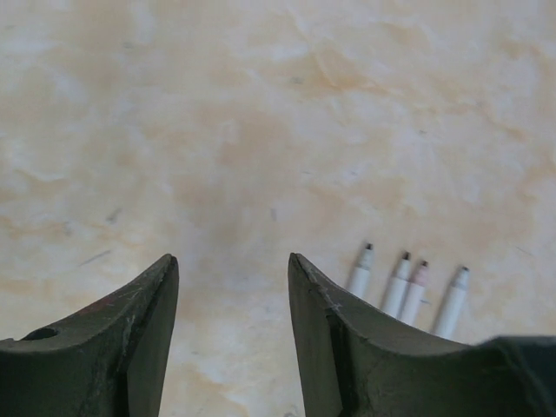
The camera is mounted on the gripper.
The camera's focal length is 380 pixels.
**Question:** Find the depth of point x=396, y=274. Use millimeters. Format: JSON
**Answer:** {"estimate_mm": 238}

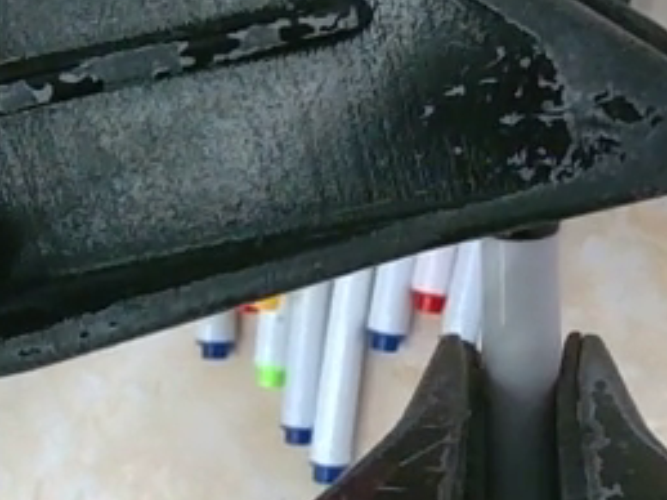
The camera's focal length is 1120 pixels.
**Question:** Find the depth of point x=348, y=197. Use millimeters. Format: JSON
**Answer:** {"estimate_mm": 111}

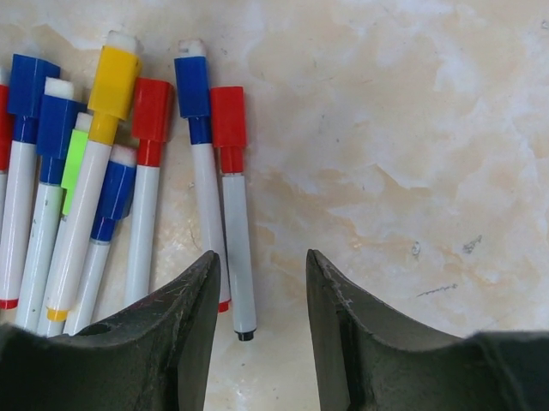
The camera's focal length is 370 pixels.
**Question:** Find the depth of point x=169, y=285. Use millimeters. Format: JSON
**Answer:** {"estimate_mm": 103}

